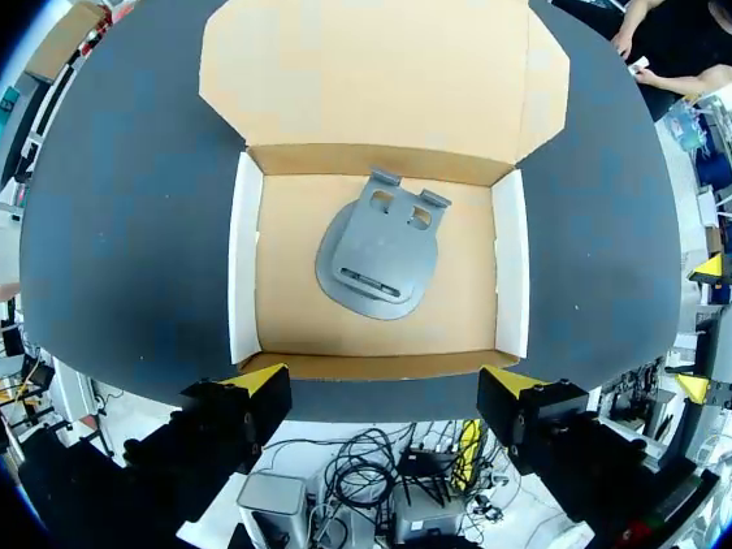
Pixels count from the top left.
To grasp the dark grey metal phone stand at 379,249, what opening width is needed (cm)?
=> 8.0 cm
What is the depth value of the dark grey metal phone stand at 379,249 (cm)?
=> 17.5 cm
